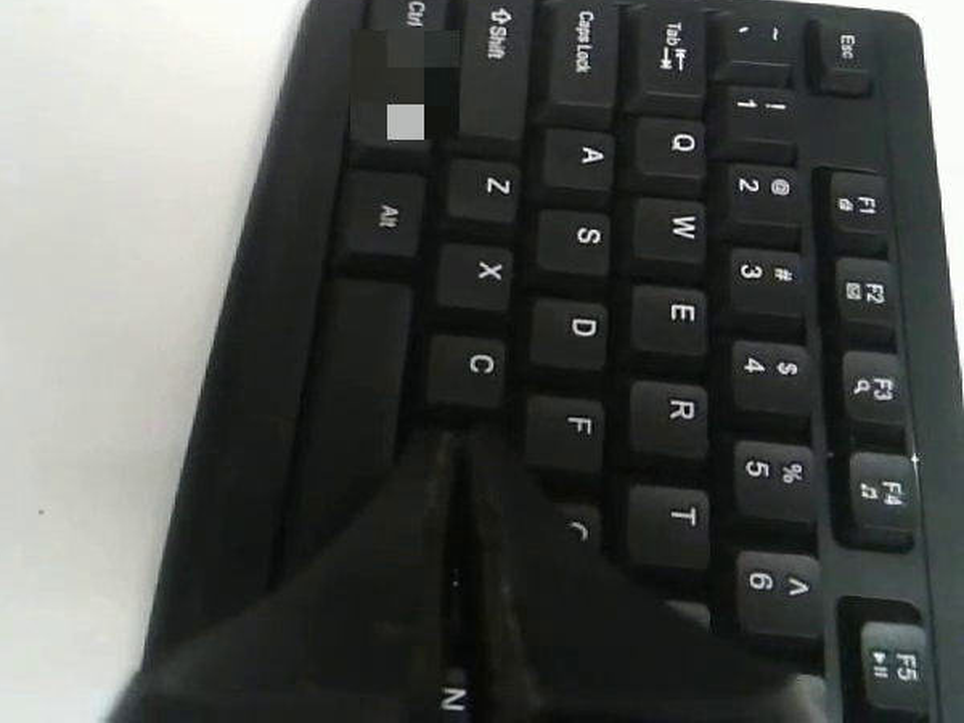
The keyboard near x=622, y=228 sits 2.8 in from the gripper's fingertips.
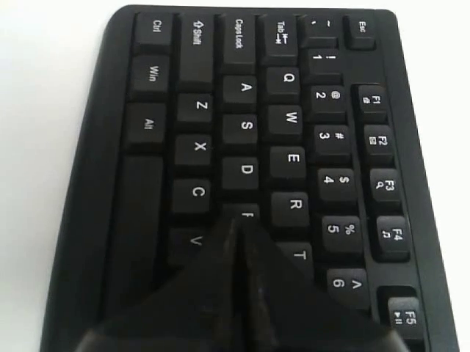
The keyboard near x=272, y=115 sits 2.5 in from the gripper's fingertips.
